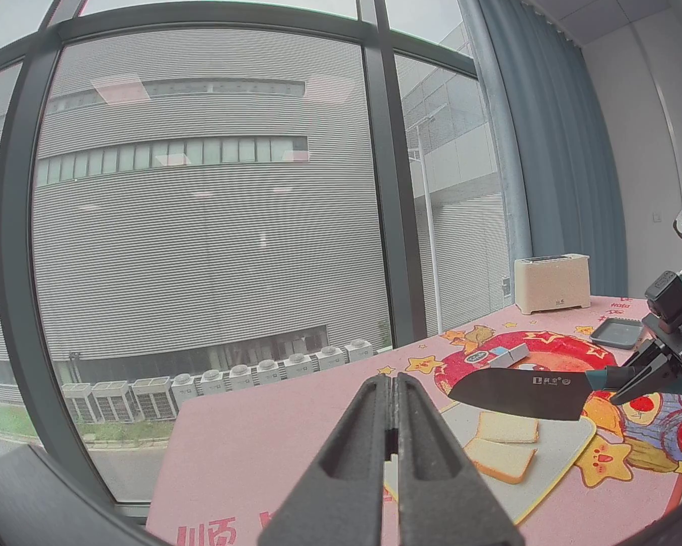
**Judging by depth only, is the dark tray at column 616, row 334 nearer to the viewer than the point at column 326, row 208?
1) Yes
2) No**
1

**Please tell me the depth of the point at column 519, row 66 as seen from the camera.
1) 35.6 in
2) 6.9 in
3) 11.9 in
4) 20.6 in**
1

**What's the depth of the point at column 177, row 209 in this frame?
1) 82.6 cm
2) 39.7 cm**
1

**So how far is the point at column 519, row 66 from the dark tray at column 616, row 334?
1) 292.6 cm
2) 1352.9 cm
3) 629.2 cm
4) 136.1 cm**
4

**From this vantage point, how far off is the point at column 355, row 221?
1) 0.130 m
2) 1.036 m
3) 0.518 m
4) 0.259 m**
2

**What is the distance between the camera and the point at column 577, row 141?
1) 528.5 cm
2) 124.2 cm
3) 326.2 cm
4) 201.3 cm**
2

